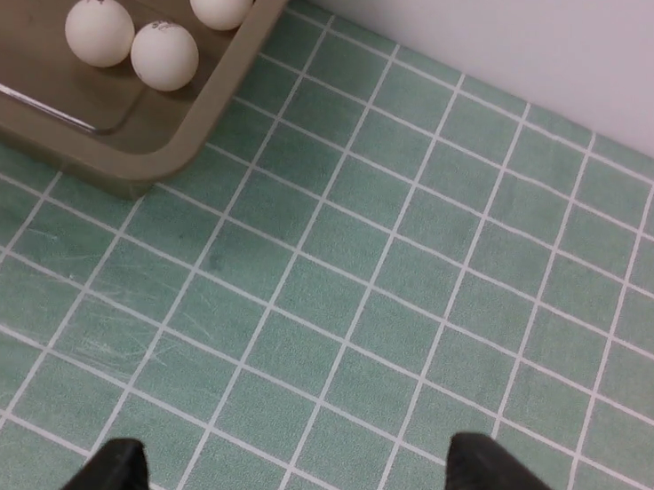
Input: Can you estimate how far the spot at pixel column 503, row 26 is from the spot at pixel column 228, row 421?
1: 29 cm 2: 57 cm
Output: 1: 29 cm
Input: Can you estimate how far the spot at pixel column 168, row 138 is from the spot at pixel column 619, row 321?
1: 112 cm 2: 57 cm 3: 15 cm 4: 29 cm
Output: 4: 29 cm
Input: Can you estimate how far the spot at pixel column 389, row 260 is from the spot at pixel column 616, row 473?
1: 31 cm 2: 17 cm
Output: 2: 17 cm
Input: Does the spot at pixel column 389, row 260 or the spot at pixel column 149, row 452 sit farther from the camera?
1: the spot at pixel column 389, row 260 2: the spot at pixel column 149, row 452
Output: 1: the spot at pixel column 389, row 260
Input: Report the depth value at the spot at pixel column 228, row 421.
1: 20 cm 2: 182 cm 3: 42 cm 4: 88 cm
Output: 3: 42 cm
